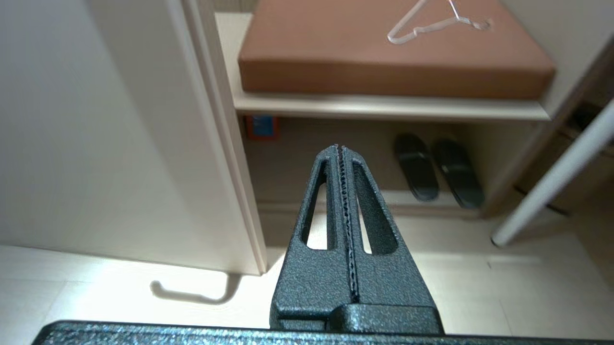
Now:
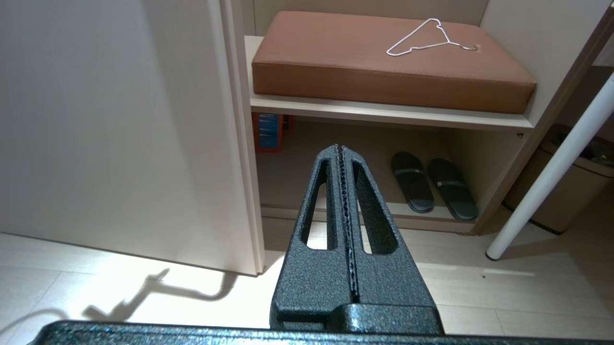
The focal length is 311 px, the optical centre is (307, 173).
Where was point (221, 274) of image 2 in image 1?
[225, 277]
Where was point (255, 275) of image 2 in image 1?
[258, 274]
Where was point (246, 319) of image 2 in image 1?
[252, 321]
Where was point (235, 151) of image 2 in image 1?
[225, 173]
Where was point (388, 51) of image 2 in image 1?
[390, 36]
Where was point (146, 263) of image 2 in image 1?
[148, 267]
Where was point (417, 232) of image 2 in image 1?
[420, 220]
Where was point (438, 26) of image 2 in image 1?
out of view
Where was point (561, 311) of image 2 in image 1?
[566, 297]
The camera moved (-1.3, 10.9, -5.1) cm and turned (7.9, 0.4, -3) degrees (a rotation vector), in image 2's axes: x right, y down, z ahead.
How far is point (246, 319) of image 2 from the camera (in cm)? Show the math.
In image 1: (252, 321)
Lens distortion: small
Corrected for the turn = (252, 321) rotated by (-7.9, -0.4, 3) degrees = (236, 374)
Parallax in y = 374 - 319 = 55 px
Pixels from centre = 374 - 173 = 201 px
Depth = (focal length * move down - pixels from centre * move ahead) / parallax = (311 * 10.9 - 201 * (-5.1)) / 55 = (3389.9 - (-1025.1)) / 55 = 4415 / 55 = 80.3 cm
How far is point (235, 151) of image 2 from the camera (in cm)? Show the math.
In image 1: (225, 173)
Lens distortion: small
Corrected for the turn = (225, 173) rotated by (-7.9, -0.4, 3) degrees = (221, 212)
Parallax in y = 212 - 151 = 61 px
Pixels from centre = 212 - 173 = 39 px
Depth = (focal length * move down - pixels from centre * move ahead) / parallax = (311 * 10.9 - 39 * (-5.1)) / 61 = (3389.9 - (-198.9)) / 61 = 3588.8 / 61 = 58.8 cm
